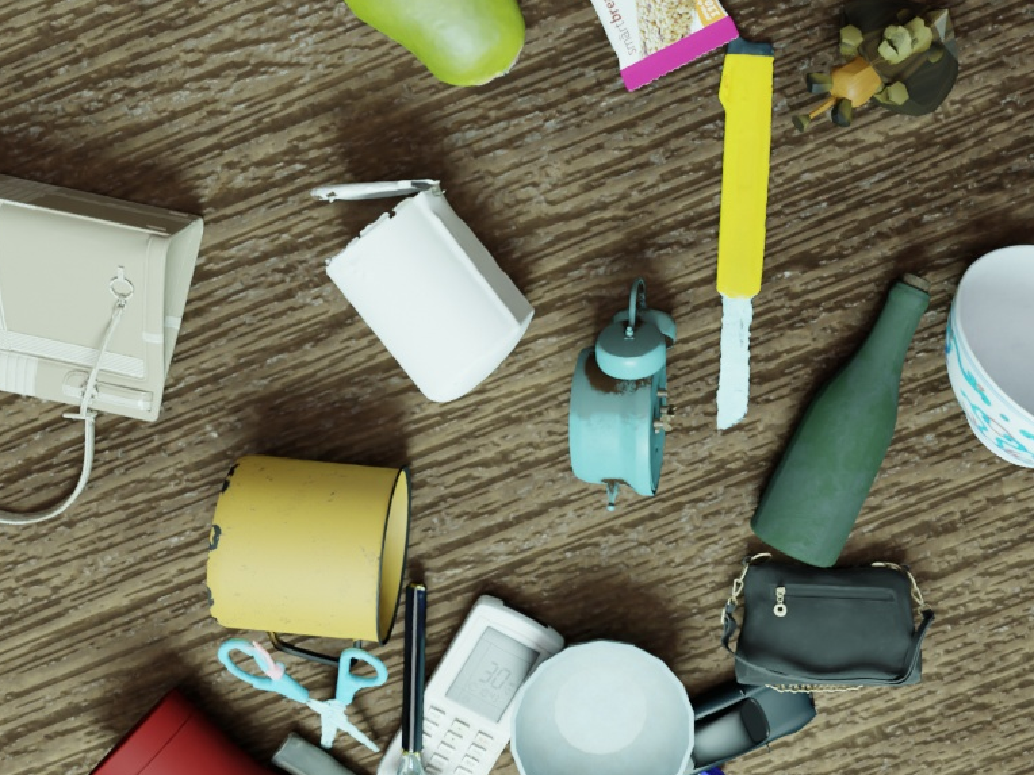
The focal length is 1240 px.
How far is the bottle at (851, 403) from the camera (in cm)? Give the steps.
Opposite edges: (914, 275), (786, 557)
Real size ≈ 17.9 cm
Size in pixels = √((914 - 786)² + (557 - 275)²) = 310 px
Depth = focal length × real size / size in pixels = 1240 × 17.9 / 310 = 71.6 cm
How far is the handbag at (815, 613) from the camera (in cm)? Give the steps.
Opposite edges: (723, 609), (932, 623)
Real size ≈ 12.4 cm
Size in pixels = √((932 - 723)² + (623 - 609)²) = 209 px
Depth = focal length × real size / size in pixels = 1240 × 12.4 / 209 = 73.6 cm
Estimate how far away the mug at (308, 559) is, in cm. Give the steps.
Opposite edges: (209, 545), (408, 545)
Real size ≈ 11.2 cm
Size in pixels = 408 - 209 = 199 px
Depth = focal length × real size / size in pixels = 1240 × 11.2 / 199 = 69.8 cm
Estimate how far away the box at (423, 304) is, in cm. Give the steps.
Opposite edges: (321, 186), (475, 388)
Real size ≈ 13.9 cm
Size in pixels = √((475 - 321)² + (388 - 186)²) = 254 px
Depth = focal length × real size / size in pixels = 1240 × 13.9 / 254 = 67.9 cm
